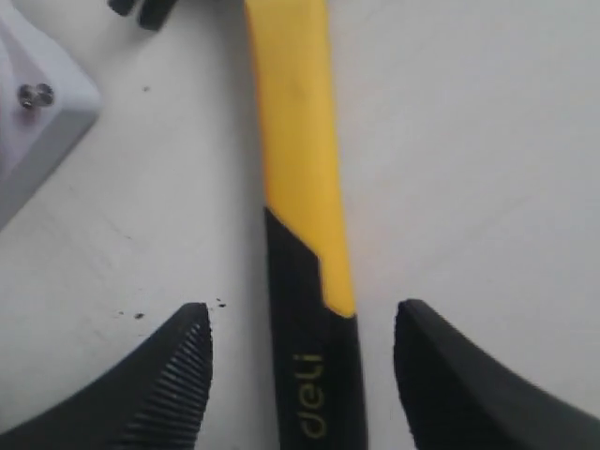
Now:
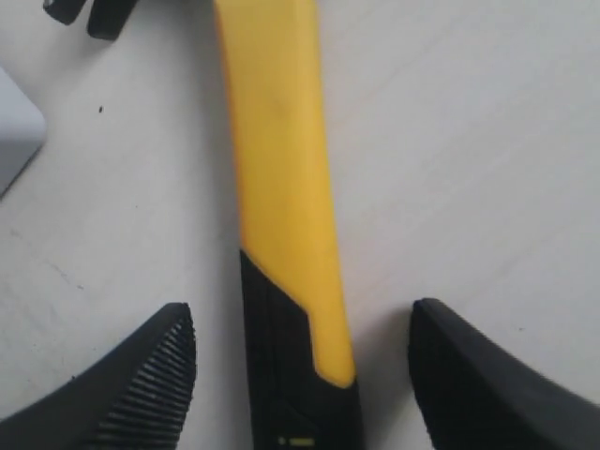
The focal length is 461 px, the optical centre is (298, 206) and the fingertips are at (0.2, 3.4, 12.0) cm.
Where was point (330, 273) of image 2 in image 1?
[337, 228]
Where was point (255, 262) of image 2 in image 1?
[277, 216]
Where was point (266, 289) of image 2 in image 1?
[287, 238]
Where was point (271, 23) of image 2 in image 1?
[291, 24]
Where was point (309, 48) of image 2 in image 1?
[322, 44]
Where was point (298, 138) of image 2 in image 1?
[312, 116]
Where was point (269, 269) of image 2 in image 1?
[288, 221]
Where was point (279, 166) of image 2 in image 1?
[297, 139]
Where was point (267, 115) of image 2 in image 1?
[287, 97]
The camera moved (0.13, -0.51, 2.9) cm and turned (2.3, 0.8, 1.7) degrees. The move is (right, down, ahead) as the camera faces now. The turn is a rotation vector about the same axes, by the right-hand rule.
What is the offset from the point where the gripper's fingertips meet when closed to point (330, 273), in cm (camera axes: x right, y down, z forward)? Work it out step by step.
Same point in image 1: (337, 228)
Lens distortion: small
Corrected for the turn = (337, 228) rotated by (-2.3, -0.8, -1.7) degrees = (332, 245)
Disparity in y = 245 - 273 = -28 px
Pixels from centre = 245 - 206 = 39 px
Depth = (focal length * move down - pixels from centre * move ahead) / disparity = (461 * (-0.51) - 39 * 2.9) / (-28) = (-235.11 - 113.1) / (-28) = -348.21 / (-28) = 12.4 cm
Right of the camera = (x - centre x) * depth / focal length = (330 - 298) * 12.4 / 461 = 0.9 cm
Down from the camera = (y - centre y) * depth / focal length = (273 - 206) * 12.4 / 461 = 1.8 cm
From the fingertips = (right, down, depth) - fingertips = (0.9, 1.8, 12.4) - (0.2, 3.4, 12.0) = (0.7, -1.6, 0.4) cm
Between the fingers? maybe
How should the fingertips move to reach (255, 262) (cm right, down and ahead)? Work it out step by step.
Same point in image 1: (277, 216)
Lens distortion: small
Corrected for the turn = (277, 216) rotated by (-2.3, -0.8, -1.7) degrees = (271, 235)
Disparity in y = 235 - 262 = -27 px
Pixels from centre = 235 - 206 = 29 px
Depth = (focal length * move down - pixels from centre * move ahead) / disparity = (461 * (-0.51) - 29 * 2.9) / (-27) = (-235.11 - 84.1) / (-27) = -319.21 / (-27) = 11.8 cm
Right of the camera = (x - centre x) * depth / focal length = (255 - 298) * 11.8 / 461 = -1.1 cm
Down from the camera = (y - centre y) * depth / focal length = (262 - 206) * 11.8 / 461 = 1.4 cm
From the fingertips = (right, down, depth) - fingertips = (-1.1, 1.4, 11.8) - (0.2, 3.4, 12.0) = (-1.3, -2.0, -0.2) cm
Between the fingers? no
